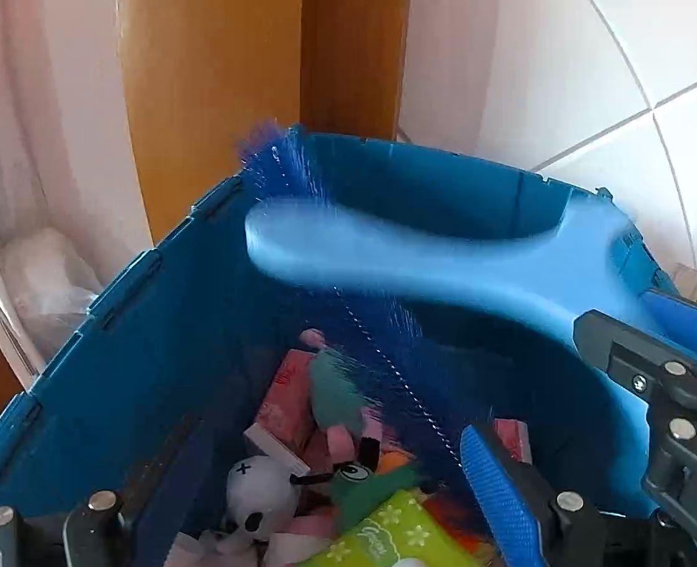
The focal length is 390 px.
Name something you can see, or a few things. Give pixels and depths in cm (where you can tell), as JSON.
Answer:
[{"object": "blue folding crate", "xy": [184, 336], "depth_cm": 24.8}, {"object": "tiled wall", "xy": [615, 54]}, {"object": "wooden post", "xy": [271, 23], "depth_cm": 39.6}, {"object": "white plush", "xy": [265, 492], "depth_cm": 24.6}, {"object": "dark blue bottle brush", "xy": [378, 336]}]

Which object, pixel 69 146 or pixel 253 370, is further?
pixel 69 146

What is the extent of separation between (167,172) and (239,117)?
170mm

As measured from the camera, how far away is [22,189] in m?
0.79

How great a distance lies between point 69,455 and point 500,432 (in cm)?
39.0

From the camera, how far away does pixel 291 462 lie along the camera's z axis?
30.4cm

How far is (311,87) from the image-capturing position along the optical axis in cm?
47.2

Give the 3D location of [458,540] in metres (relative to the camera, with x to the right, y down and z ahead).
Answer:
(0.061, 0.136, 0.167)

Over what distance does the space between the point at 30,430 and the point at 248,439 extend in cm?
22.3

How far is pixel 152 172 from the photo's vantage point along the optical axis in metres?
0.57

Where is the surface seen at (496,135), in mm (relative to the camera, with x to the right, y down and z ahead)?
(243, -246, 566)

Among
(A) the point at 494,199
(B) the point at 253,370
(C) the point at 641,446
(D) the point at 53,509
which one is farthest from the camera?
(A) the point at 494,199

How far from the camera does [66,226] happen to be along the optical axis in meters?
0.93

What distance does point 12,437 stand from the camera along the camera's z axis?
110 mm

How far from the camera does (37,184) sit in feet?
2.73

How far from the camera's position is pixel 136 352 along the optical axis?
0.20 metres

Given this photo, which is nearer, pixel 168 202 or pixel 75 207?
pixel 168 202

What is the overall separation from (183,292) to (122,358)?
69 millimetres
